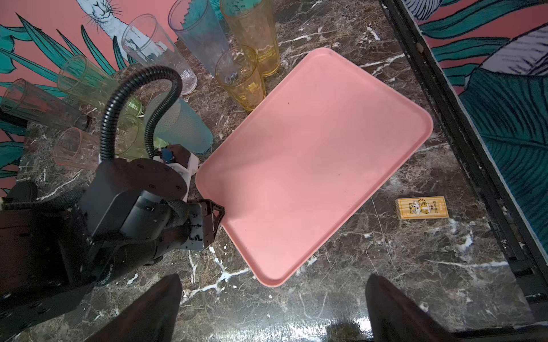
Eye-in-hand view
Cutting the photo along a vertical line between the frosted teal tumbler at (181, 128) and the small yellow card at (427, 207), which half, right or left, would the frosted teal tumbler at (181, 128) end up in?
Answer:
Left.
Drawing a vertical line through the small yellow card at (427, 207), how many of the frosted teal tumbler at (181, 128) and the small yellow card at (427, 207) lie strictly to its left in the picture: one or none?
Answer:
One.
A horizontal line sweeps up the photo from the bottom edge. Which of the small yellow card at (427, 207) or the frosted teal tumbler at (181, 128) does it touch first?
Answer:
The small yellow card.
